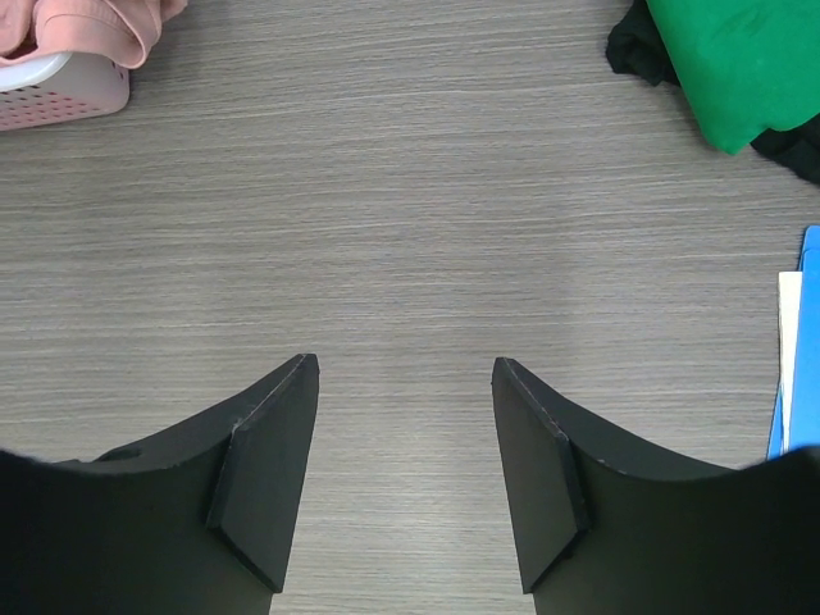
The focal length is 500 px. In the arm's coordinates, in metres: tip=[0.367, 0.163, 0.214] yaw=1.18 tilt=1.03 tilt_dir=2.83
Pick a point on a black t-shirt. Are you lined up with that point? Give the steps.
Black t-shirt: pixel (628, 53)
Going straight down, the gripper lands at: (443, 377)
Offset right in the picture ≈ 0.129 m
Offset up in the picture ≈ 0.222 m
Picture right, in the arm's axes = (cos(yaw), sin(yaw)) = (cos(1.18), sin(1.18)) = (0.381, 0.925)
Picture up, in the arm's axes = (-sin(yaw), cos(yaw)) = (-0.925, 0.381)
Move = offset right · picture right + offset up · picture up = 0.129 · (0.381, 0.925) + 0.222 · (-0.925, 0.381) = (-0.156, 0.204) m
Target = tip + move = (0.367, 0.163) + (-0.156, 0.204) = (0.211, 0.367) m
Distance to move = √((-0.156)² + 0.204²) = 0.257 m
Lined up (within 0.02 m)? 0.257 ≥ 0.02, so no
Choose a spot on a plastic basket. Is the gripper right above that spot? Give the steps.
Plastic basket: pixel (58, 90)
Going straight down, the gripper lands at: (443, 377)
Offset right in the picture ≈ -0.243 m
Offset up in the picture ≈ 0.180 m
Picture right, in the arm's axes = (cos(yaw), sin(yaw)) = (cos(1.18), sin(1.18)) = (0.381, 0.925)
Picture up, in the arm's axes = (-sin(yaw), cos(yaw)) = (-0.925, 0.381)
Move = offset right · picture right + offset up · picture up = -0.243 · (0.381, 0.925) + 0.180 · (-0.925, 0.381) = (-0.259, -0.156) m
Target = tip + move = (0.367, 0.163) + (-0.259, -0.156) = (0.108, 0.007) m
Distance to move = √((-0.259)² + (-0.156)²) = 0.302 m
Lined up (within 0.02 m)? 0.302 ≥ 0.02, so no
